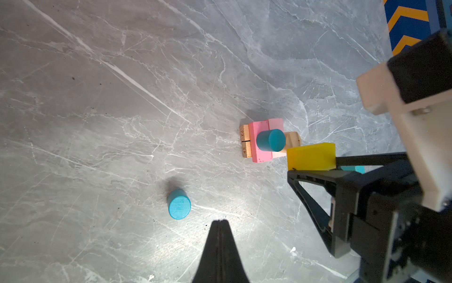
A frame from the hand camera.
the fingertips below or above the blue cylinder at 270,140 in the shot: Below.
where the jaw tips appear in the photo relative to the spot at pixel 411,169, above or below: Below.
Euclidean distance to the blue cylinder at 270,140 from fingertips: 151 millimetres.
